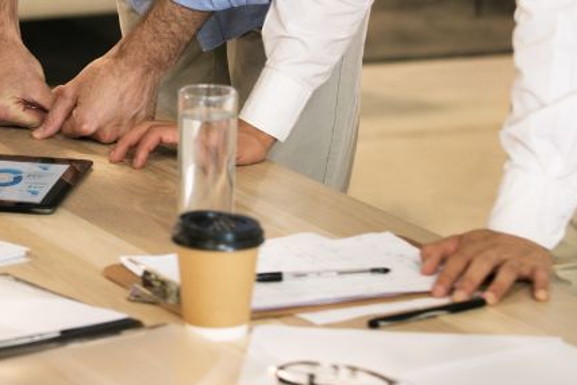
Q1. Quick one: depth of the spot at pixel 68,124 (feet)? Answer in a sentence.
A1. I'd say 6.2 feet.

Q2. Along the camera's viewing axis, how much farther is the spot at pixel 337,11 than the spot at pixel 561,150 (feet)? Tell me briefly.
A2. Just about 1.0 feet.

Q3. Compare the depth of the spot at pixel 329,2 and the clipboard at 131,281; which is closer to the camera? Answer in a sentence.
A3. The clipboard at 131,281 is closest.

